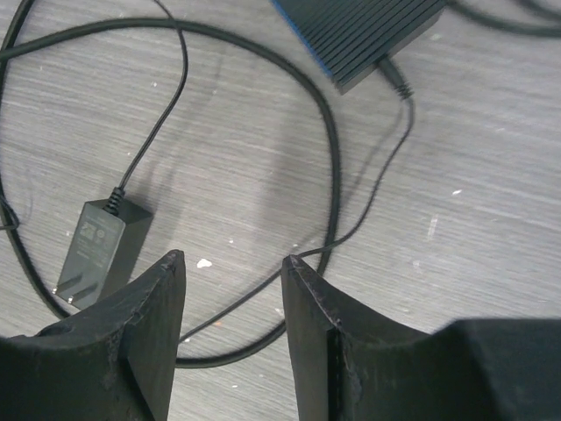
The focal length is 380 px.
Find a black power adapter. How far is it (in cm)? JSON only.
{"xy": [111, 230], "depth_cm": 24.1}
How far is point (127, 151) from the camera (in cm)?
27.7
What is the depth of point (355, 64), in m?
0.21
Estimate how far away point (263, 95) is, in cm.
24.6
